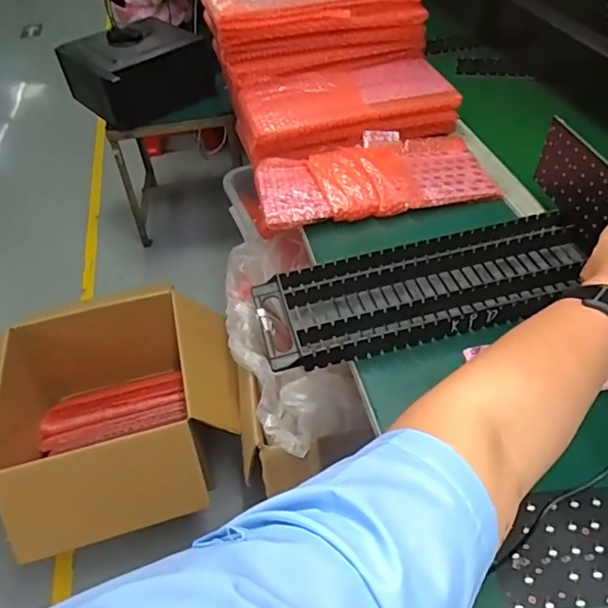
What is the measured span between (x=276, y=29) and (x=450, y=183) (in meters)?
0.387

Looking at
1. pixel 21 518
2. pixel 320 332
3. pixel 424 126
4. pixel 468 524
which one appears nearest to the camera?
pixel 468 524

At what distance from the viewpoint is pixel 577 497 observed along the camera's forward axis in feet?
1.520

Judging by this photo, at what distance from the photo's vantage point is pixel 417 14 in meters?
0.902

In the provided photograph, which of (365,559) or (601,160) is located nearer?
(365,559)

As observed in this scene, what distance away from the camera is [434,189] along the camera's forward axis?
0.778 meters

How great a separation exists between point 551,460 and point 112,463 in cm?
88.5

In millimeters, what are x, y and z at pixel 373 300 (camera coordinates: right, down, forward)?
(86, -4, 649)

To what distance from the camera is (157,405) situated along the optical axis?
1.336 meters

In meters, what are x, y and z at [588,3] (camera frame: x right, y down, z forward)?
(0.722, -0.763, 1.333)

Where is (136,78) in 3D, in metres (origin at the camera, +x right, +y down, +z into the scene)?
(-0.512, -0.692, 1.609)

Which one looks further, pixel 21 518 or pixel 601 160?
pixel 21 518

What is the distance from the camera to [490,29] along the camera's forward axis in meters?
1.477

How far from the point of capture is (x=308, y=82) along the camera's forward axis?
2.941 ft

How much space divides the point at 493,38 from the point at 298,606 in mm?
1624

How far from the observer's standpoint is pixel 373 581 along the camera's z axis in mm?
217

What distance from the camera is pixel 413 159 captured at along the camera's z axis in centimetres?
83.6

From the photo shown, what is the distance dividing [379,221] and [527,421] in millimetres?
473

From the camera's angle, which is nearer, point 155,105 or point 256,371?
point 256,371

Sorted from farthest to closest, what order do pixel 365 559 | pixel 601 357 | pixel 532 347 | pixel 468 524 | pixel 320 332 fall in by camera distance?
1. pixel 320 332
2. pixel 601 357
3. pixel 532 347
4. pixel 468 524
5. pixel 365 559

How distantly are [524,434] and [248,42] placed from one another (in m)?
0.774

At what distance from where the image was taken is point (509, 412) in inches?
13.23

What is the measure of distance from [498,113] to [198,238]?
1.300 metres
